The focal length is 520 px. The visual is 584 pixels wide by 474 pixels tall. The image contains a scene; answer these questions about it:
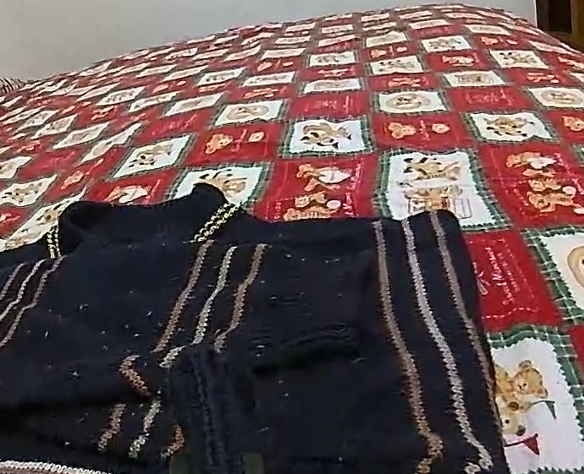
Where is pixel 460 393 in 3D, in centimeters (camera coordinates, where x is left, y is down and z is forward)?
(-7.1, 6.1, 19.9)

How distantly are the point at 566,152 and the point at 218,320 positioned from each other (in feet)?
1.17

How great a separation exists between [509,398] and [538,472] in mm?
44

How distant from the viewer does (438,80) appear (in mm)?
653

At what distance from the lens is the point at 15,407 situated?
0.753 ft

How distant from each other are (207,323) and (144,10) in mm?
2115

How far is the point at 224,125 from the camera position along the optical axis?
59.2 cm

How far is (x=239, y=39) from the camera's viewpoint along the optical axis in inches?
48.66

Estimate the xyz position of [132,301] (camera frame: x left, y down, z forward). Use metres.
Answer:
(0.093, 0.037, 0.294)

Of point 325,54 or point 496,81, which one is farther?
point 325,54

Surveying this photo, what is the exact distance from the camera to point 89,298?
0.30 metres

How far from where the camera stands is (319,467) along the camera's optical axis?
18.3cm

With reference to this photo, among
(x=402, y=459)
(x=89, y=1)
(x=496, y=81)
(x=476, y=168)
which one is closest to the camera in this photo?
(x=402, y=459)

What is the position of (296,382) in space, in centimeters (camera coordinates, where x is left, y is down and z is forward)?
(-0.3, 6.6, 23.0)

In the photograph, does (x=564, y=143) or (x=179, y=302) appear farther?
(x=564, y=143)

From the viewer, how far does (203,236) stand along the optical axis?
0.35 m

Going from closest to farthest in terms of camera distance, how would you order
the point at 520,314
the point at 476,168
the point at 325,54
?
the point at 520,314 → the point at 476,168 → the point at 325,54

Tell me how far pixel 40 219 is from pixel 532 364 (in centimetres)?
48.0

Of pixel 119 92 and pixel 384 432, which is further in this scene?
pixel 119 92

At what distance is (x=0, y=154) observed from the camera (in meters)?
0.76

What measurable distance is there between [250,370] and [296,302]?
0.155 ft

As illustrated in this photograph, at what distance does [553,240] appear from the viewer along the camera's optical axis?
315 millimetres

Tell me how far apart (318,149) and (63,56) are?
2025 mm
